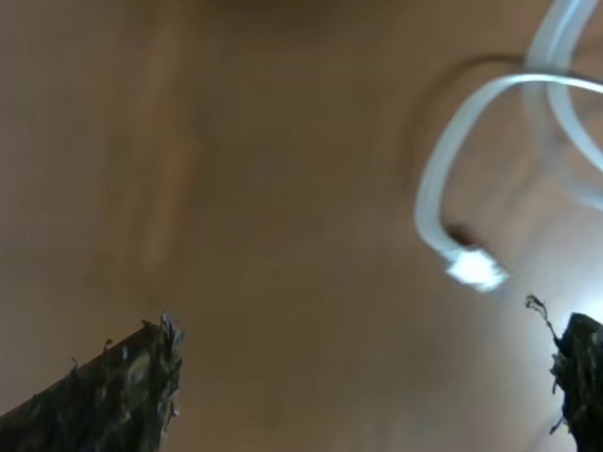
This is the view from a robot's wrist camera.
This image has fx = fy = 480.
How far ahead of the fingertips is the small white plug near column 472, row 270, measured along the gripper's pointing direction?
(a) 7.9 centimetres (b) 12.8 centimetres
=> b
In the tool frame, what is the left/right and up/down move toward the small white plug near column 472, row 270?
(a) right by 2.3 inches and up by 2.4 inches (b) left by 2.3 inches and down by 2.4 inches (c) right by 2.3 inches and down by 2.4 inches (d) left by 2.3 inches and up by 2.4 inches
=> c
